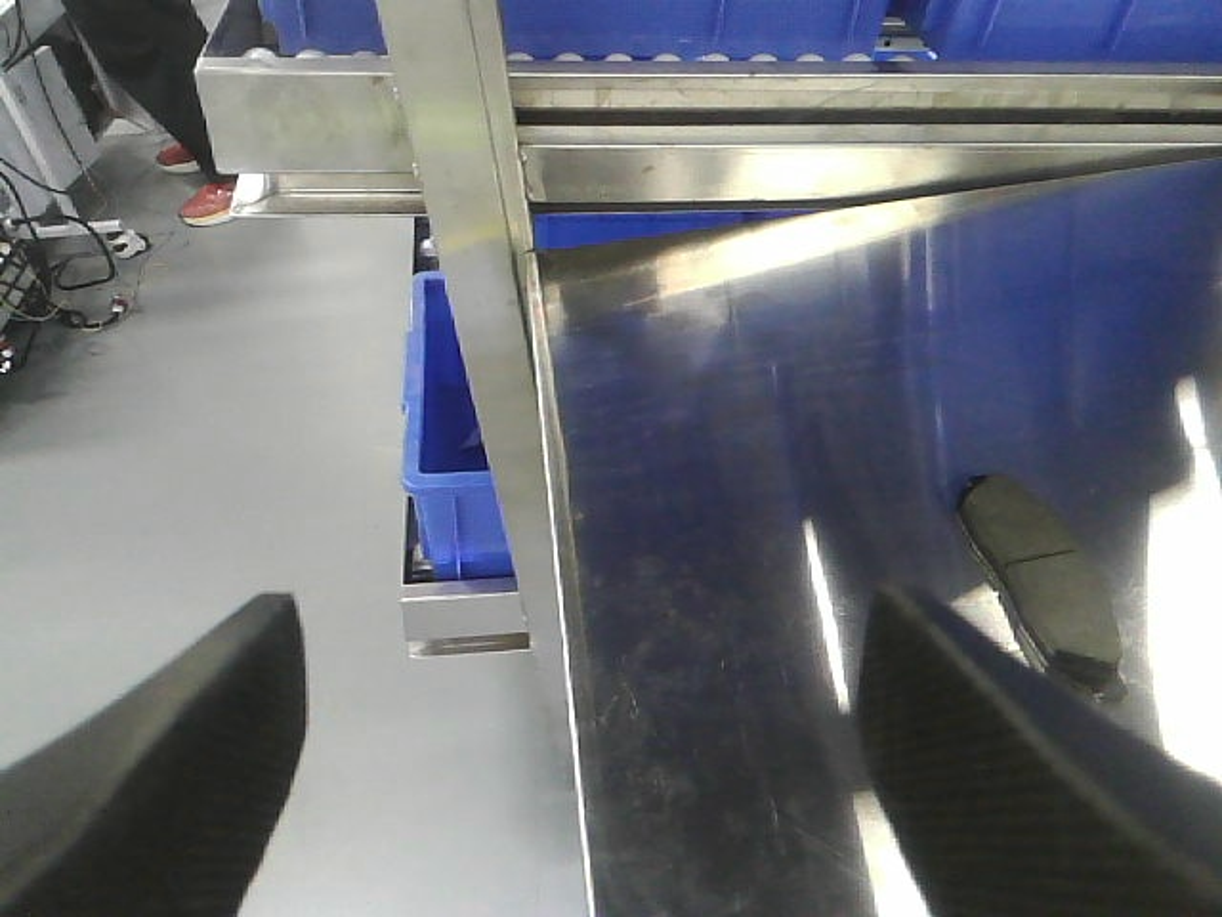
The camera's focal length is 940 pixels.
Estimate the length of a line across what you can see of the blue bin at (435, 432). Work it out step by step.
Real size ≈ 28.9 cm
Edge pixels: (410, 327), (471, 577)
Size in pixels = √((471 - 410)² + (577 - 327)²) = 257 px
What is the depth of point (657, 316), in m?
0.566
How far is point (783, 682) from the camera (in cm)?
37.5
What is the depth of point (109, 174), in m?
2.413
